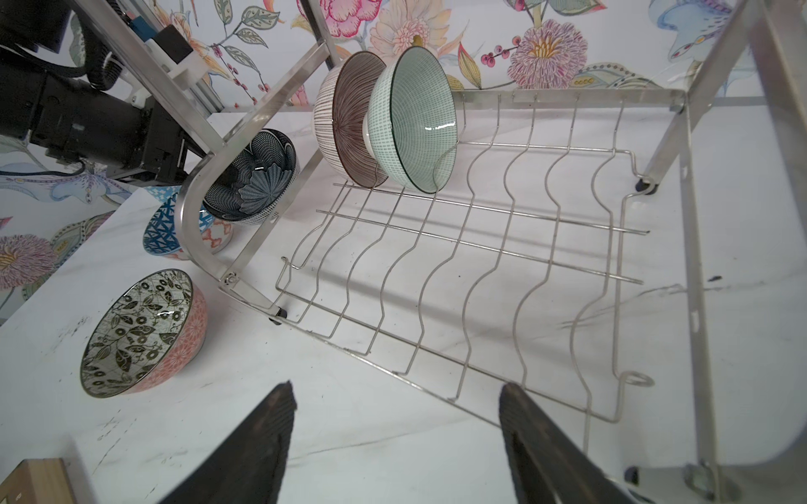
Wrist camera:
1. To aim straight at the pale green bowl near 410,121, how far up or down in the end effector's frame should the gripper travel?
Aligning the fingers with the pale green bowl near 410,121, as seen in the wrist camera, takes a vertical move of 5.9 cm up.
2. Which way must you shift to be aligned with the pale green bowl near 410,121: left or right?
With respect to the fingers, the pale green bowl near 410,121 is located on the right.
3. Estimate the sideways and vertical offset of the dish rack near 718,478 from the gripper's line of sight.
The gripper is lined up with the dish rack near 718,478 once it moves 12.1 cm right and 3.3 cm down.
